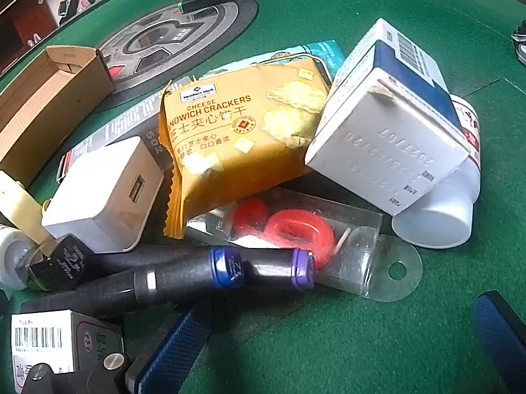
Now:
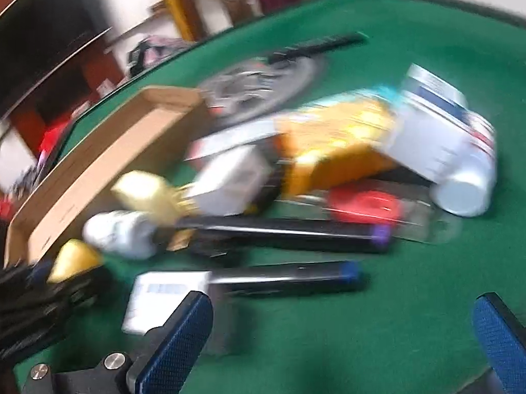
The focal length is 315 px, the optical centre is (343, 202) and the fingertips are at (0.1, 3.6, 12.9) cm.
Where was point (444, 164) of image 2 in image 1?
[408, 191]
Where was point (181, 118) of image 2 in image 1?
[70, 85]
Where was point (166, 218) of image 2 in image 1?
[35, 241]
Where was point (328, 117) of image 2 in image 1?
[236, 91]
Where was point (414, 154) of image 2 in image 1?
[361, 171]
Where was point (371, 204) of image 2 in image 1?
[293, 231]
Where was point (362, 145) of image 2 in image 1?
[279, 146]
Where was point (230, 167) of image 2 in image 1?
[94, 179]
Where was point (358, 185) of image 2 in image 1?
[275, 200]
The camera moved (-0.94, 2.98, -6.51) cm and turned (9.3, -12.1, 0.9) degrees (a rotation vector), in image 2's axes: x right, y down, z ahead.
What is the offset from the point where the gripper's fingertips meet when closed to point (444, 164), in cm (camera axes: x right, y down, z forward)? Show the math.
Match in image 1: (408, 191)
Lens distortion: small
Without the rotation = (408, 191) rotated by (-9.3, 12.1, -0.9) degrees = (483, 242)
Shift in y = 242 - 164 = 78 px
Pixels from centre = 242 - 202 = 40 px
Depth = (focal length * move down - pixels from centre * move ahead) / shift = (315 * 2.98 - 40 * (-6.51)) / 78 = (938.7 - (-260.4)) / 78 = 1199.1 / 78 = 15.4 cm
Right of the camera ~ 5.1 cm
Down from the camera ~ -2.0 cm
Offset = (right, down, depth) - fingertips = (5.1, -2.0, 15.4) - (0.1, 3.6, 12.9) = (5.0, -5.6, 2.5) cm
Would the fingertips close on that exact spot? no
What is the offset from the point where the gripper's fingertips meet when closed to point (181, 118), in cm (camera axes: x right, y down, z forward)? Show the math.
Match in image 1: (70, 85)
Lens distortion: too large to triangulate
Estimated depth ~ 26.6 cm
Right of the camera ~ -15.6 cm
Down from the camera ~ -8.2 cm
Offset = (right, down, depth) - fingertips = (-15.6, -8.2, 26.6) - (0.1, 3.6, 12.9) = (-15.7, -11.8, 13.7) cm
Would the fingertips close on that exact spot? no
